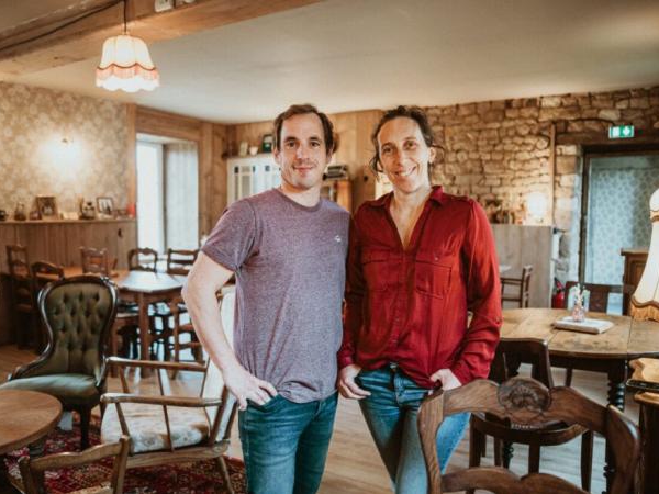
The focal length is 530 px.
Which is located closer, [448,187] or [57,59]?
[57,59]

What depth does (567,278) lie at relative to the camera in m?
7.18

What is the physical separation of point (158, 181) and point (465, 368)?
8844 mm

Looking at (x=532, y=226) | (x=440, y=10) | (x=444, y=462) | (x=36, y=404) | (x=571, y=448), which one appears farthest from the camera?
(x=532, y=226)

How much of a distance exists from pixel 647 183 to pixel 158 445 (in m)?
8.30

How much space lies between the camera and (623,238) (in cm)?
837

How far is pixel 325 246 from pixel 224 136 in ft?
27.6

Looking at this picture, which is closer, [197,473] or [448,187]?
[197,473]

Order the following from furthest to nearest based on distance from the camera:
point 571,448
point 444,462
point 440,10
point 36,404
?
point 440,10 > point 571,448 > point 36,404 > point 444,462

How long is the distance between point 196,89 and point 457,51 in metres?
3.39

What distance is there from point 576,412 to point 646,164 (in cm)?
831

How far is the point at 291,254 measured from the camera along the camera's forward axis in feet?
4.99

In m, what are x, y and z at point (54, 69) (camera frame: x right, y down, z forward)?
(-3.04, -1.96, 5.79)

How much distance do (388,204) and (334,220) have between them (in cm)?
18

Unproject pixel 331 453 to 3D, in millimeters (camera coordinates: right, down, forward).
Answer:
(10, 1245, 3166)

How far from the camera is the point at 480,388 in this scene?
128 cm

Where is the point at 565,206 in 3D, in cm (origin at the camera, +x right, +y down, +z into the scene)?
(318, -54, 713)

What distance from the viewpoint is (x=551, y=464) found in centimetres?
306

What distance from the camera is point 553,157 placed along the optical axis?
709 centimetres

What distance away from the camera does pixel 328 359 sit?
157 cm

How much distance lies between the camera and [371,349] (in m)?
1.54

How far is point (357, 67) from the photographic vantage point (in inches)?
224
